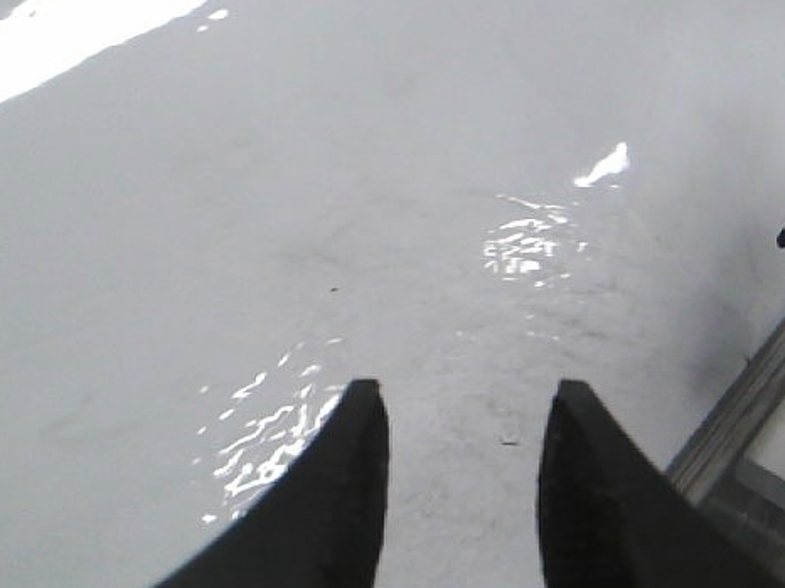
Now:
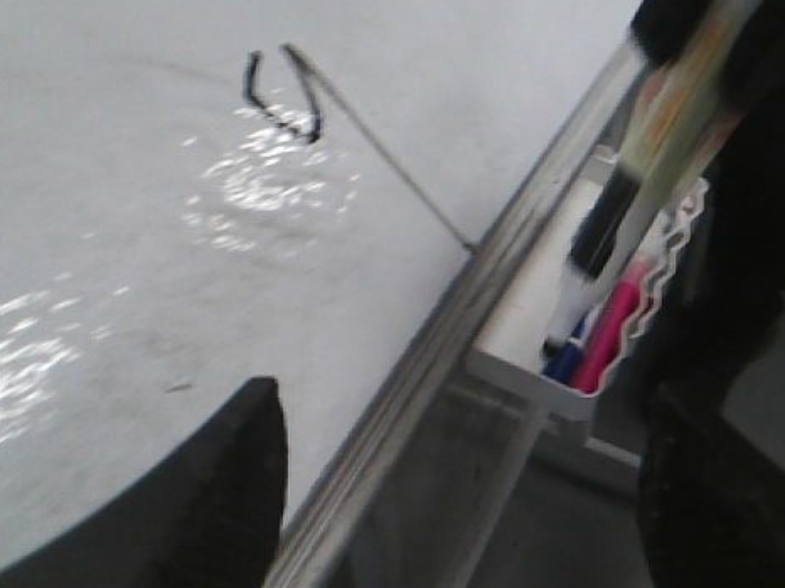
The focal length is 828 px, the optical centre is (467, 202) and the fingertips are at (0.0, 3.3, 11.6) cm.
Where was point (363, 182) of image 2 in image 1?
[647, 295]
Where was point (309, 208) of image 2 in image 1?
[605, 313]
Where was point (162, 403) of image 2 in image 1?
[499, 452]
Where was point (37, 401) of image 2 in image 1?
[418, 436]
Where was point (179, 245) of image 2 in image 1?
[510, 334]
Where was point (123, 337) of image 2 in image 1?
[473, 398]
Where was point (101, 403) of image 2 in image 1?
[458, 445]
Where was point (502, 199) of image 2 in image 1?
[776, 319]
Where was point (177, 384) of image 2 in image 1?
[509, 440]
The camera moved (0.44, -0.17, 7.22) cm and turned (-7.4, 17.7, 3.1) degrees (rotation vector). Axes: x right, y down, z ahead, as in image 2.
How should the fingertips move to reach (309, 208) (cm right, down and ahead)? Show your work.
Same point in image 1: (605, 313)
Lens distortion: small
With the camera's turn undone = (605, 313) rotated by (7.4, -17.7, -3.1) degrees = (350, 204)
Disparity in x = 350 - 309 = 41 px
Pixels from centre = 350 - 467 = -117 px
Depth = (focal length * move right - pixels from centre * move ahead) / disparity = (828 * 0.44 - (-117) * 7.22) / 41 = (364.32 - (-844.74)) / 41 = 1209.06 / 41 = 29.5 cm
Right of the camera = (x - centre x) * depth / focal length = (309 - 467) * 29.5 / 828 = -5.6 cm
Down from the camera = (y - centre y) * depth / focal length = (208 - 202) * 29.5 / 828 = 0.2 cm
From the fingertips = (right, down, depth) - fingertips = (-5.6, 0.2, 29.5) - (0.0, 3.3, 11.6) = (-5.6, -3.1, 17.9) cm
Between the fingers? no
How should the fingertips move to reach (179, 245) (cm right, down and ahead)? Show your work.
Same point in image 1: (510, 334)
Lens distortion: small
With the camera's turn undone = (510, 334) rotated by (7.4, -17.7, -3.1) degrees = (255, 232)
Disparity in x = 255 - 179 = 76 px
Pixels from centre = 255 - 467 = -212 px
Depth = (focal length * move right - pixels from centre * move ahead) / disparity = (828 * 0.44 - (-212) * 7.22) / 76 = (364.32 - (-1530.64)) / 76 = 1894.96 / 76 = 24.9 cm
Right of the camera = (x - centre x) * depth / focal length = (179 - 467) * 24.9 / 828 = -8.7 cm
Down from the camera = (y - centre y) * depth / focal length = (245 - 202) * 24.9 / 828 = 1.3 cm
From the fingertips = (right, down, depth) - fingertips = (-8.7, 1.3, 24.9) - (0.0, 3.3, 11.6) = (-8.7, -2.0, 13.3) cm
Between the fingers? no
